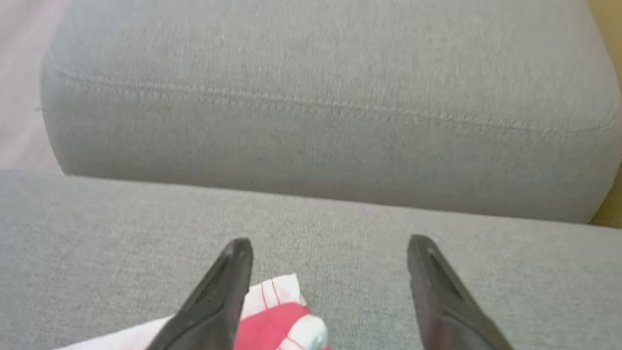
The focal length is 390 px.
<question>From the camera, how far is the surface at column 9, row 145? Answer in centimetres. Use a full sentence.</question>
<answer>The surface at column 9, row 145 is at a depth of 74.7 centimetres.</answer>
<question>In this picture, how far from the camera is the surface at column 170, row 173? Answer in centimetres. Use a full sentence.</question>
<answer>The surface at column 170, row 173 sits 35.8 centimetres from the camera.</answer>
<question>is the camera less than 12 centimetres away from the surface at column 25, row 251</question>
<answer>no</answer>
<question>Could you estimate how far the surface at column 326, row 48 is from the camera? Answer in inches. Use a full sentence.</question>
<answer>Seen from the camera, the surface at column 326, row 48 lies at a depth of 13.5 inches.</answer>
